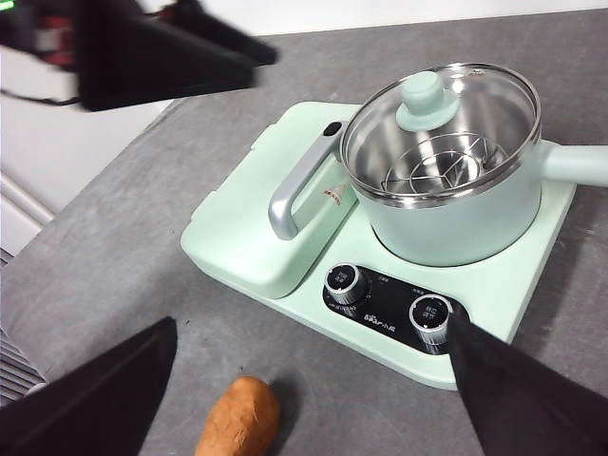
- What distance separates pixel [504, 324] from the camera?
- Pixel [504, 324] appears at a camera distance of 12.5 inches.
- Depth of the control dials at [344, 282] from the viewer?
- The z-distance from the camera to the control dials at [344, 282] is 14.7 inches.
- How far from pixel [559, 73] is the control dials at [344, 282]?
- The Euclidean distance from the control dials at [344, 282] to pixel [559, 73] measures 16.0 inches.
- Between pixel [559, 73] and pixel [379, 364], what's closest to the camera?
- Pixel [559, 73] and pixel [379, 364] differ in depth, and the closer of them is pixel [379, 364].
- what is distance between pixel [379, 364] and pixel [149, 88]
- Pixel [149, 88] lies at a distance from pixel [379, 364] of about 11.8 inches.
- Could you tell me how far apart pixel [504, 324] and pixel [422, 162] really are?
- The distance of pixel [504, 324] from pixel [422, 162] is about 5.6 inches.
